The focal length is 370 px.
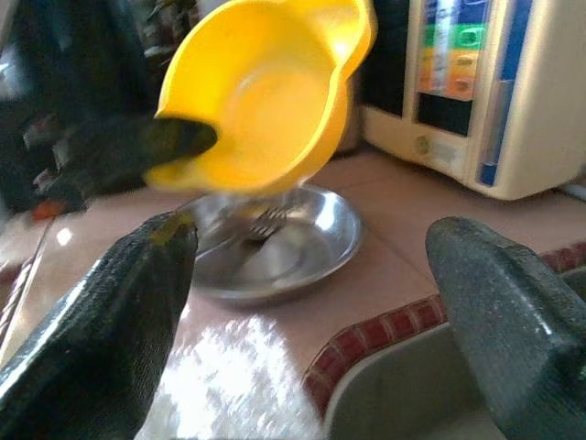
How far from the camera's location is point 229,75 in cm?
23.3

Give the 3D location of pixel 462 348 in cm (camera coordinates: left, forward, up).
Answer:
(-3.9, 8.1, -3.1)

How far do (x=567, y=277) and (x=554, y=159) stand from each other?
0.103 meters

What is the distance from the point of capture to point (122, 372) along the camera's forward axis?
0.196ft

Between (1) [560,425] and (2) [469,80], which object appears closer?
(1) [560,425]

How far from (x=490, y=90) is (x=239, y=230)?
0.245m

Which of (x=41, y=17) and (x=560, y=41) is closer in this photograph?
(x=560, y=41)

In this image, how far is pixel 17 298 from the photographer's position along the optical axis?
0.295m

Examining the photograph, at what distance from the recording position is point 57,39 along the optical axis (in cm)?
36.7

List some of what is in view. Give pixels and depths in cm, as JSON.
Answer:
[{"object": "fork", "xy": [262, 225], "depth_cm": 35.2}]

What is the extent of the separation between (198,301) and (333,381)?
0.115m

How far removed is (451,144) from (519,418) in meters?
0.316

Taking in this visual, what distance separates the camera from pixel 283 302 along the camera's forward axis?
0.854ft

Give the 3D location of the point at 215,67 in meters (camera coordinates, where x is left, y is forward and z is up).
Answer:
(0.046, 0.229, 0.091)

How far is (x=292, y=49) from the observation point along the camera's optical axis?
21.4cm

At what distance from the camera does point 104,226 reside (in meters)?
0.389

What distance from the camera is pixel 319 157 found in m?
0.179
